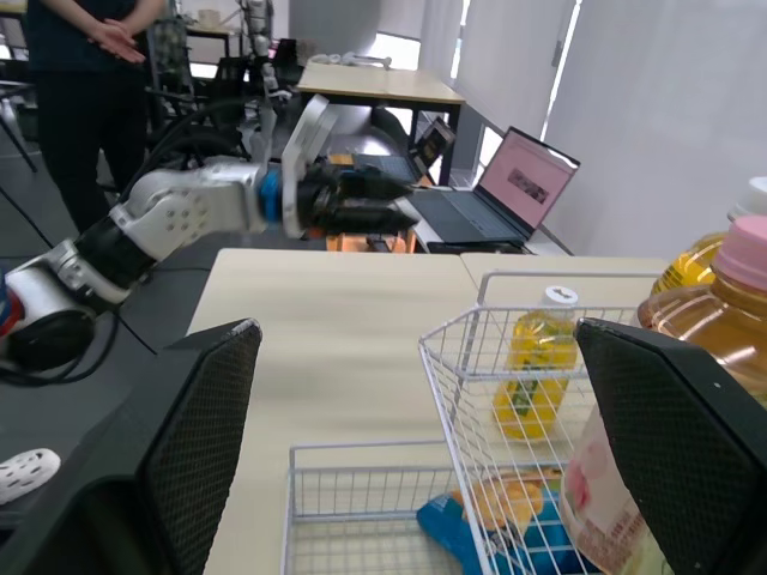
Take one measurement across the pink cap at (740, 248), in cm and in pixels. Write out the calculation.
Real size ≈ 2.1 cm
Edge pixels: (740, 218), (740, 282)
Apparent size = 282 − 218 = 64 px
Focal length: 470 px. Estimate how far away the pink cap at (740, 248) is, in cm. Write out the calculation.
Distance from the camera = focal length × real size / apparent size = 470 × 2.1 / 64 = 15.4 cm
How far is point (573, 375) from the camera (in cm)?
31.6
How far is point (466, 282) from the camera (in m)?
0.72
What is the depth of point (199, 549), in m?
0.07
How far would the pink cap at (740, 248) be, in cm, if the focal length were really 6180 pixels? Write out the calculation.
Distance from the camera = focal length × real size / apparent size = 6180 × 2.1 / 64 = 202.8 cm
